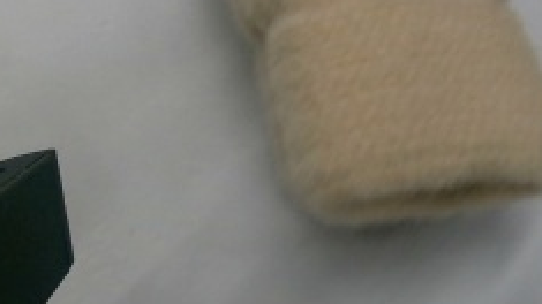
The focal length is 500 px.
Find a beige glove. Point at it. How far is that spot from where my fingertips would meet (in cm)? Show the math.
Where the fingertips would meet: at (329, 210), depth ≈ 11.2 cm
Beige glove: at (418, 123), depth ≈ 11.6 cm
Forward = object depth − fingertip depth = 11.6 − 11.2 = 0.4 cm
Right of the fingertips ≈ 2.1 cm
Down from the fingertips ≈ -2.0 cm
Total distance = √(forward² + right² + down²) = √(0.4² + 2.1² + (-2.0)²) = 2.9 cm
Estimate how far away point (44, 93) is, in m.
0.152
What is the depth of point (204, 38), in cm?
16.7
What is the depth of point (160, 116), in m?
0.153
